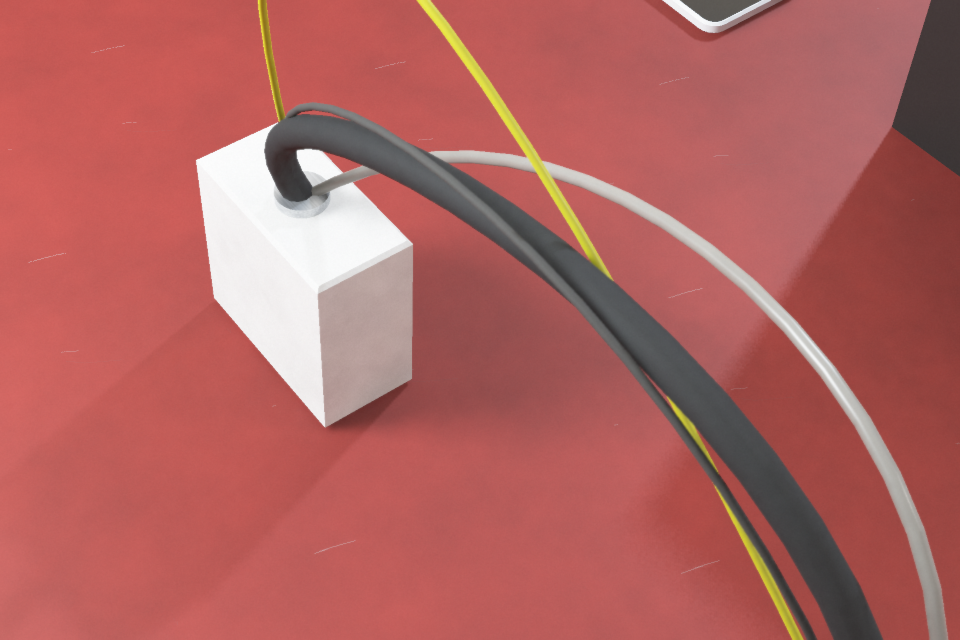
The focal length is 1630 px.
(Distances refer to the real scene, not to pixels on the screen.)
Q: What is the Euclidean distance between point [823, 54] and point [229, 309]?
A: 0.392 m
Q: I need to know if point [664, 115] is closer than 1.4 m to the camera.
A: yes
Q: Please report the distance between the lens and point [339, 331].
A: 0.727 m
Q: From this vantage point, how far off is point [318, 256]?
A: 0.709 m
